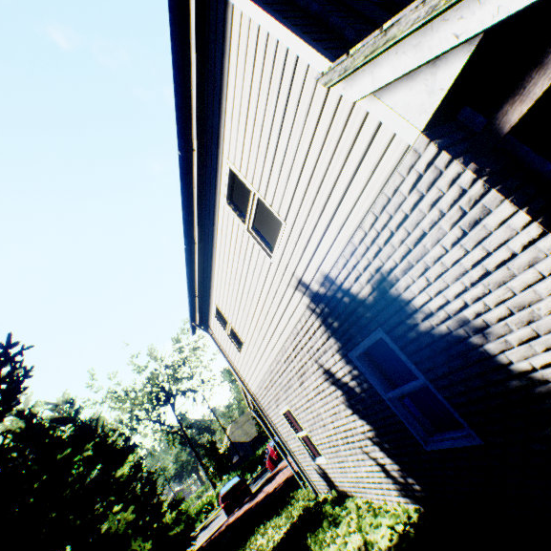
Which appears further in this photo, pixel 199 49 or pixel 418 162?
pixel 199 49

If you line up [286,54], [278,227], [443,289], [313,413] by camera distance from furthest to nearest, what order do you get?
[278,227] > [313,413] > [286,54] > [443,289]

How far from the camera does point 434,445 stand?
13.0ft

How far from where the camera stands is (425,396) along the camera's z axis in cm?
417

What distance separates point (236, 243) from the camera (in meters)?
6.11

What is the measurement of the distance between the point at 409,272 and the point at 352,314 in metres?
1.23

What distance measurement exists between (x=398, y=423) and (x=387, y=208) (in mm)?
3210

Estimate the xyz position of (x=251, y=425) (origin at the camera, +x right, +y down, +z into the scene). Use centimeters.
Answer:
(-414, 2629, 5480)

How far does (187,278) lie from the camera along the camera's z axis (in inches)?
341

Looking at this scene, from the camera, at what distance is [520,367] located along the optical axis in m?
2.59

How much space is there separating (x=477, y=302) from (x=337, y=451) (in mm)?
5396

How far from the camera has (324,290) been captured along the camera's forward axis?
4.42 m

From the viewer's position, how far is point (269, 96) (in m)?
3.55

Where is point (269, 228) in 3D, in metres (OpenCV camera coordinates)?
(-0.17, -1.43, 9.21)

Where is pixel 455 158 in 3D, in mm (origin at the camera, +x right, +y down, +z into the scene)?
(1387, -909, 2287)

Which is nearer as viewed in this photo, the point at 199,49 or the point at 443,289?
the point at 443,289

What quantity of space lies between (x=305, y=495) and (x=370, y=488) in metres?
4.85

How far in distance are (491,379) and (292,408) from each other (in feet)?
18.6

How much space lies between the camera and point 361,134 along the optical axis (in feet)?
9.21

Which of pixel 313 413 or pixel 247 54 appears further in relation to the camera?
pixel 313 413

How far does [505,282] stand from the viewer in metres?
2.37

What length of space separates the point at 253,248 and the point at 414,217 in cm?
333

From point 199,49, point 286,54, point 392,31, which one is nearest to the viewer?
point 392,31
